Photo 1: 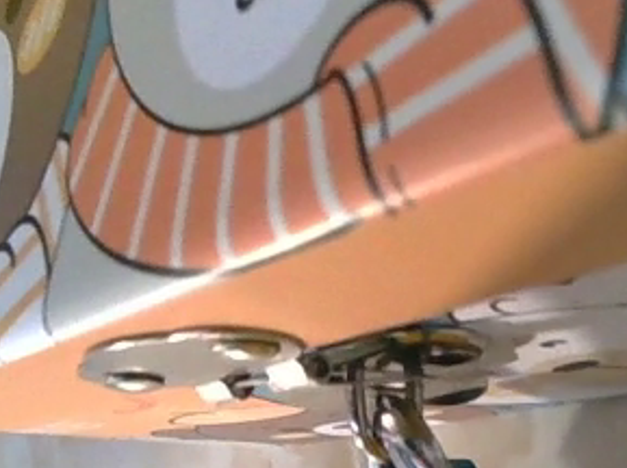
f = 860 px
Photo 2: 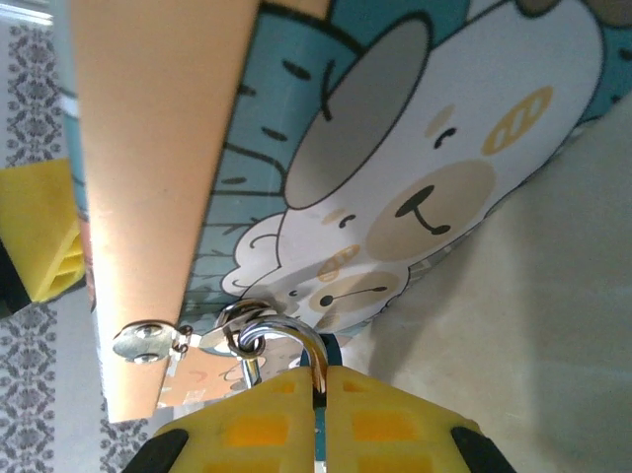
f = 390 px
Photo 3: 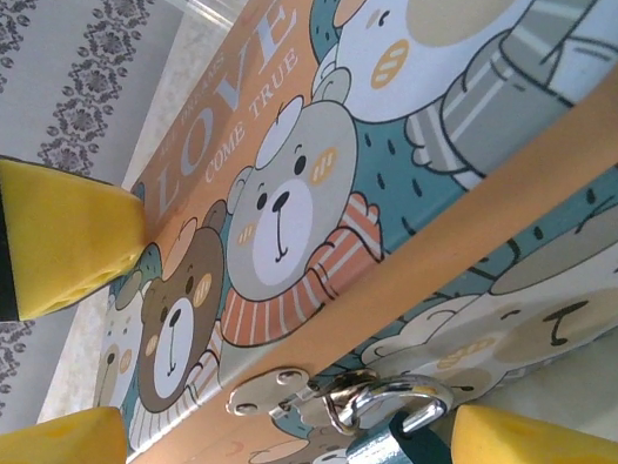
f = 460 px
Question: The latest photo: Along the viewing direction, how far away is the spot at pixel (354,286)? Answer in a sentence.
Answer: The camera is separated from the spot at pixel (354,286) by 7.3 centimeters.

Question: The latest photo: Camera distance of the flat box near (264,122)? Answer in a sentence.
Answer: The estimated depth of the flat box near (264,122) from the camera is 11.5 centimeters.

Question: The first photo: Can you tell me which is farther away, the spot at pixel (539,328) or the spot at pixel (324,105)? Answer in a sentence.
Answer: For the spot at pixel (539,328) versus the spot at pixel (324,105), the deeper object is the spot at pixel (539,328).

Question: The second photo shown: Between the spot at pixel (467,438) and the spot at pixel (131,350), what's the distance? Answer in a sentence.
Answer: The distance of the spot at pixel (467,438) from the spot at pixel (131,350) is about 6.7 centimeters.

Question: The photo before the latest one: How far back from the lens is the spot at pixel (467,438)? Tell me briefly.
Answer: The spot at pixel (467,438) sits 6.1 centimeters from the camera.

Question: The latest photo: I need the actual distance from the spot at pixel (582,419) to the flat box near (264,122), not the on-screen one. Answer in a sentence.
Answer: The spot at pixel (582,419) and the flat box near (264,122) are 10.1 centimeters apart.

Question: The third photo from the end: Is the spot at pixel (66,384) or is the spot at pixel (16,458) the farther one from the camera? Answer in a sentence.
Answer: When the spot at pixel (66,384) and the spot at pixel (16,458) are compared by camera distance, the farther is the spot at pixel (16,458).

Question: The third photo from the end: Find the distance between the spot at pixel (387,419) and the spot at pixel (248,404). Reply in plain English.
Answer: Straight-line distance, the spot at pixel (387,419) to the spot at pixel (248,404): 1.7 centimeters.

